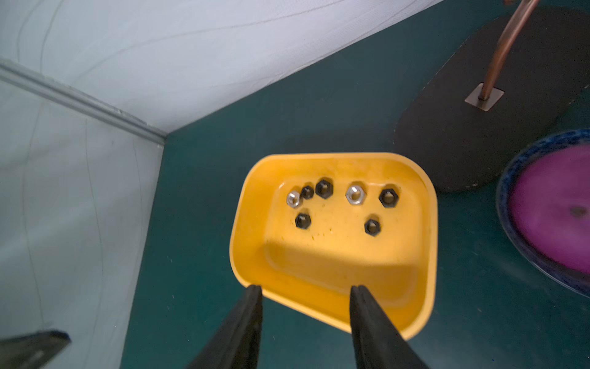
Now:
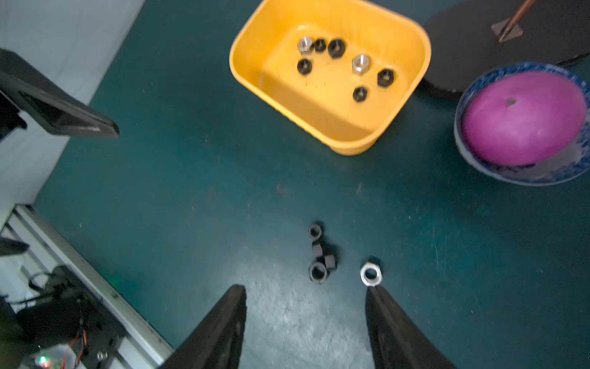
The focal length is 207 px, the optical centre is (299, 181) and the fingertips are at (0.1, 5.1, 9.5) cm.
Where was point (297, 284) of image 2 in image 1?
out of view
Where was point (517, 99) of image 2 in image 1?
[584, 206]
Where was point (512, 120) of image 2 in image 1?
out of view
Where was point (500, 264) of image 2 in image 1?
out of view
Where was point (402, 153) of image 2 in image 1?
[462, 277]
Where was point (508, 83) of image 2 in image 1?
[549, 179]
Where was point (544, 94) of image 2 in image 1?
out of view
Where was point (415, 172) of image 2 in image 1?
[495, 298]
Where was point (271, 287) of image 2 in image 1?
out of view
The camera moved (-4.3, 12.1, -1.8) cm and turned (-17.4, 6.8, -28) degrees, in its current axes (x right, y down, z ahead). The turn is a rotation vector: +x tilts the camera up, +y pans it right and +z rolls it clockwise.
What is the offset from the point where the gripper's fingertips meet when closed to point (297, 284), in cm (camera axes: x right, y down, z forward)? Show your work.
Same point in image 1: out of view, so can't triangulate
Depth ~ 27.4 cm
Right of the camera ~ -0.2 cm
Down from the camera ~ 12.7 cm
Offset = (right, down, depth) - fingertips = (-0.2, 12.7, 27.4) - (0.1, 5.1, 9.5) = (-0.3, 7.6, 17.9) cm
Would closing now pinch that exact spot? no
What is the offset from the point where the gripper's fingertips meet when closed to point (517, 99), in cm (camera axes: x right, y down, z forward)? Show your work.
Same point in image 1: (584, 206)
Lens distortion: small
Without the rotation = (584, 206) rotated by (17.4, -6.8, 28) degrees = (485, 248)
Shift in y = 248 - 99 = 149 px
Pixels from centre = 248 - 181 = 67 px
Depth = (focal length * move down - pixels from centre * move ahead) / shift = (207 * 12.1 - 67 * (-1.8)) / 149 = (2504.7 - (-120.6)) / 149 = 2625.3 / 149 = 17.6 cm
Right of the camera ~ 18.6 cm
Down from the camera ~ -6.5 cm
Offset = (right, down, depth) - fingertips = (18.6, -6.5, 17.6) - (0.1, 5.1, 9.5) = (18.5, -11.6, 8.1) cm
Would closing now pinch that exact spot? no
